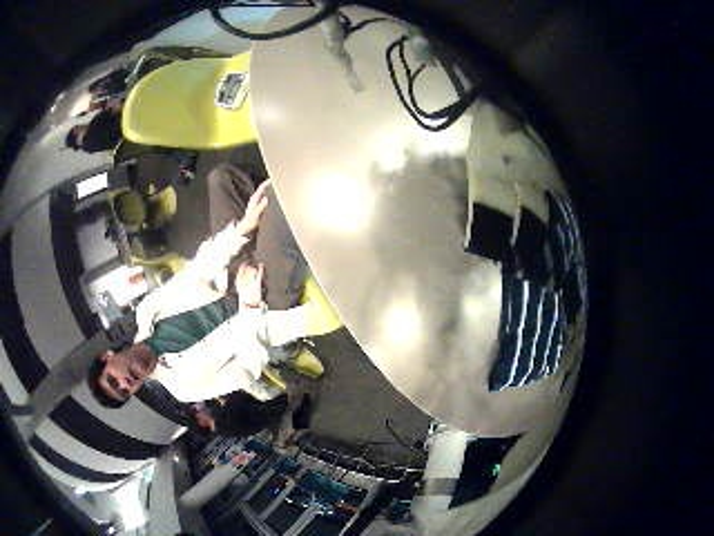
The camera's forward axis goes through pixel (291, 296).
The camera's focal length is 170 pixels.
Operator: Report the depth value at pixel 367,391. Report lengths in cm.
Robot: 138.1 centimetres.
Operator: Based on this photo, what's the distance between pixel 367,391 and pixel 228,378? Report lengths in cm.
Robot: 139.8 centimetres.
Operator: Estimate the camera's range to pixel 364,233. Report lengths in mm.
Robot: 137 millimetres.
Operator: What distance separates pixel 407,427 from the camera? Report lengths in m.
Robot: 1.291 metres.
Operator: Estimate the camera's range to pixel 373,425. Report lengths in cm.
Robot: 158.0 centimetres.
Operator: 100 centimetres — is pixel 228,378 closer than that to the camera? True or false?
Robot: True.
